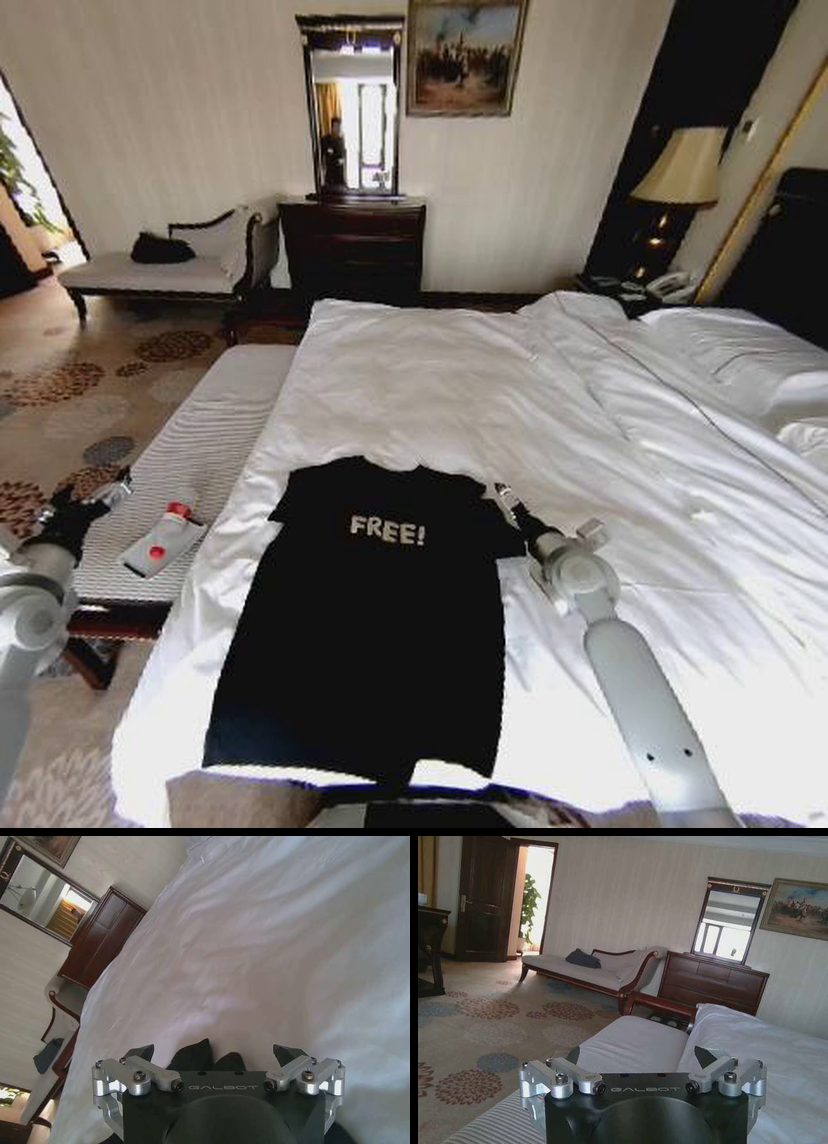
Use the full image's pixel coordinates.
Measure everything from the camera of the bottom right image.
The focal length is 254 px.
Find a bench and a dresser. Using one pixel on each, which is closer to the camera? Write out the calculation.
Bench: pixel (630, 1043), depth ~ 117.6 cm
Dresser: pixel (712, 980), depth ~ 285.1 cm
Depths: 117.6 < 285.1
Closer to the camera: bench
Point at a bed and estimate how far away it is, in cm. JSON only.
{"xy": [776, 1061], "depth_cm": 85.3}
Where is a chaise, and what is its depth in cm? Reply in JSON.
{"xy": [590, 967], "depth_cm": 345.3}
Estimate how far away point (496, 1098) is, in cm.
123.5
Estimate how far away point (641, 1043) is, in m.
1.21
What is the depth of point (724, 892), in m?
3.04
